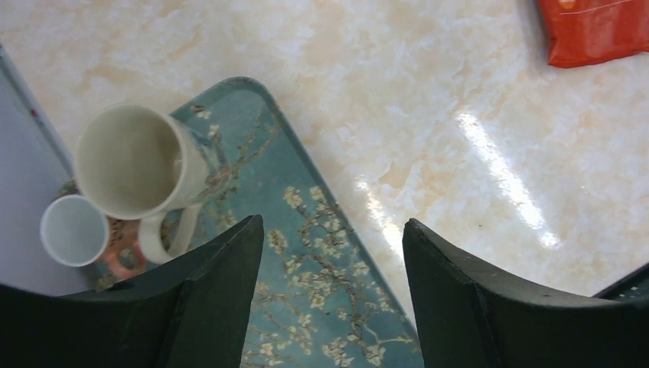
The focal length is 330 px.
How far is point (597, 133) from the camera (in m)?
0.382
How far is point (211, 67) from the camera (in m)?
0.401
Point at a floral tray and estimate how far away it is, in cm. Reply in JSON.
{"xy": [321, 253], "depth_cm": 39.0}
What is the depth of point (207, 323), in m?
0.084
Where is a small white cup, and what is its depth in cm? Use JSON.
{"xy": [73, 230], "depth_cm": 33.0}
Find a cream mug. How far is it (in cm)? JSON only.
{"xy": [130, 161], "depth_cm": 31.5}
